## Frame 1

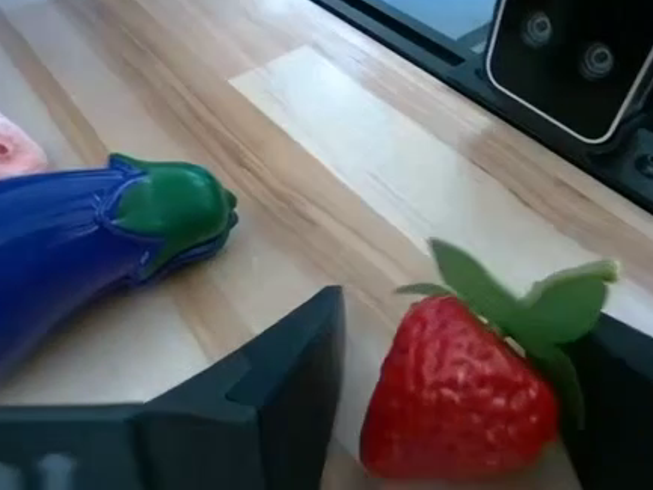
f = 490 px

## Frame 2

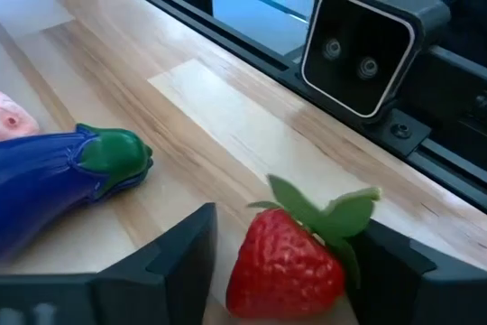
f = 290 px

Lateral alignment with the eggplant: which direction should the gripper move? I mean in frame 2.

left

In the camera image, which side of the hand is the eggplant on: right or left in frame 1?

left

